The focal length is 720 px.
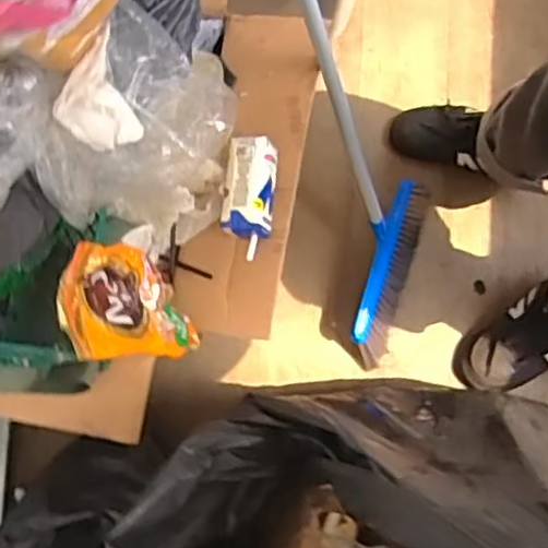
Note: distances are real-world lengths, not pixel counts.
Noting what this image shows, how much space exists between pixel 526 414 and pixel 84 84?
0.734 metres

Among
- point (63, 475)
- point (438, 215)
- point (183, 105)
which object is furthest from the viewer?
point (438, 215)

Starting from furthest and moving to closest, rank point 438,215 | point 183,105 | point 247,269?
point 438,215
point 247,269
point 183,105

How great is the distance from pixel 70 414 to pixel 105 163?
1.019 ft

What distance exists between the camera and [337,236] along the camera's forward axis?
120.8 cm

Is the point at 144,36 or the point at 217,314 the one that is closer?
the point at 144,36

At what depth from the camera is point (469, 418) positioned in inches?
37.32

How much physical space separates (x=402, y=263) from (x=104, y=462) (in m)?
0.538

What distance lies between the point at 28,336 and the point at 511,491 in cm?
54.3

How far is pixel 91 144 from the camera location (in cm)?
63.5

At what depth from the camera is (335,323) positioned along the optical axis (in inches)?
45.55

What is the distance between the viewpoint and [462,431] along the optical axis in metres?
0.925

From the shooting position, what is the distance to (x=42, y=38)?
0.604 m

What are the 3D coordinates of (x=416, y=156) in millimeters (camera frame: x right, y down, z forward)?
(231, -194, 1169)

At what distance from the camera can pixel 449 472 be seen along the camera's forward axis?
0.803 meters

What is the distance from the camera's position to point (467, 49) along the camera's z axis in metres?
1.252

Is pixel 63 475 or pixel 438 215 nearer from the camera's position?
pixel 63 475

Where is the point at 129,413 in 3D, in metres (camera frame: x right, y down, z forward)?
(-0.162, 0.152, 0.823)

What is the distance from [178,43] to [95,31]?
0.368 ft

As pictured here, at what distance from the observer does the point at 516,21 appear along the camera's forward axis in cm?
127.0

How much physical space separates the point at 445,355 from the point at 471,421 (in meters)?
0.242

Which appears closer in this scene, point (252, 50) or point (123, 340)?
point (123, 340)

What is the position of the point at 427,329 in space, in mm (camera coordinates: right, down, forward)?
(243, 83, 1178)
